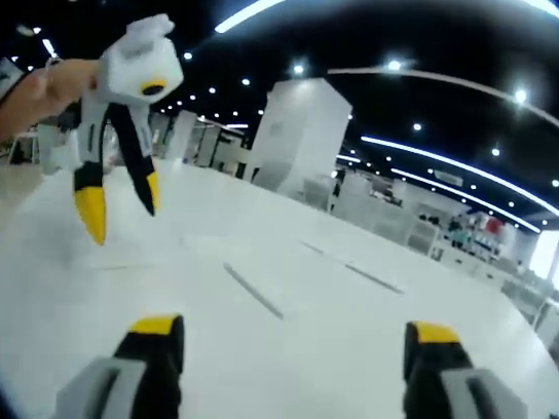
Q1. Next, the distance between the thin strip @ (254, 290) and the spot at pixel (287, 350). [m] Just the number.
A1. 0.08

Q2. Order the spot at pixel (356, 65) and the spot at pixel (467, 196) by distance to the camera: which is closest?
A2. spot at pixel (356, 65)

